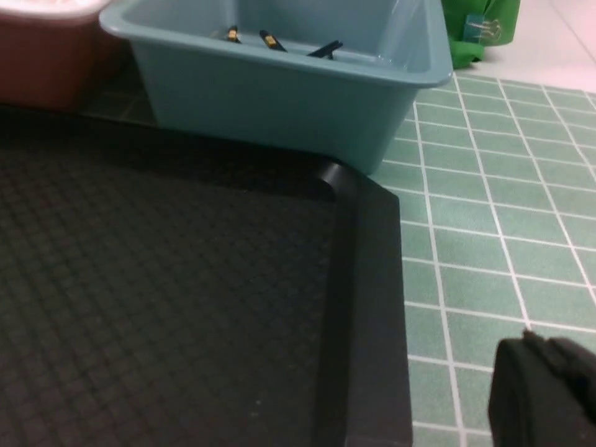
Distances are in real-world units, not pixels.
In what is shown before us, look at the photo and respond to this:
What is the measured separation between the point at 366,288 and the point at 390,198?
88 mm

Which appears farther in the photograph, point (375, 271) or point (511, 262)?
point (511, 262)

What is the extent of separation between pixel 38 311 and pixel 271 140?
19.7cm

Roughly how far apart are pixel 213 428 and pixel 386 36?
1.564 ft

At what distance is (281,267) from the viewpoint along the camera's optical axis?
0.331 m

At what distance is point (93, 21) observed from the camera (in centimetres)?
37.7

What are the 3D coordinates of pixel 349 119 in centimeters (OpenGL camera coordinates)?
(3.6, 7.1, -38.6)

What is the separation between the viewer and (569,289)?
345 millimetres

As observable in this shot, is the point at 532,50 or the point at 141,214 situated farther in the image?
the point at 532,50

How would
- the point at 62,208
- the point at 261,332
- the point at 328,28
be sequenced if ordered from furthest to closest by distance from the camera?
the point at 328,28, the point at 62,208, the point at 261,332

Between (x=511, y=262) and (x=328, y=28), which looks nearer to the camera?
(x=511, y=262)

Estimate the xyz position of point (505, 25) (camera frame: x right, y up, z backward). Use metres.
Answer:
(0.245, 0.234, -0.658)

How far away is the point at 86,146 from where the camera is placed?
41.0 centimetres

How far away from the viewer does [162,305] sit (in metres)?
0.299

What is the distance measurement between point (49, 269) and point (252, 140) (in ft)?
0.556

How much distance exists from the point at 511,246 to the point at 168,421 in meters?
0.249

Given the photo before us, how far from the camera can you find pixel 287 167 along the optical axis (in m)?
0.410

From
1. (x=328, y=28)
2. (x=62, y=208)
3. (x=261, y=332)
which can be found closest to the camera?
(x=261, y=332)

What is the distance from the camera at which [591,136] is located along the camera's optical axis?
1.735ft

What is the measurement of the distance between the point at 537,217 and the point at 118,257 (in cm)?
29.1

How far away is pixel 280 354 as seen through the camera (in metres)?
0.280

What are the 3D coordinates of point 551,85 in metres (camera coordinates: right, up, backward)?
(0.286, 0.156, -0.627)

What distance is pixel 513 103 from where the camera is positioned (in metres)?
0.574
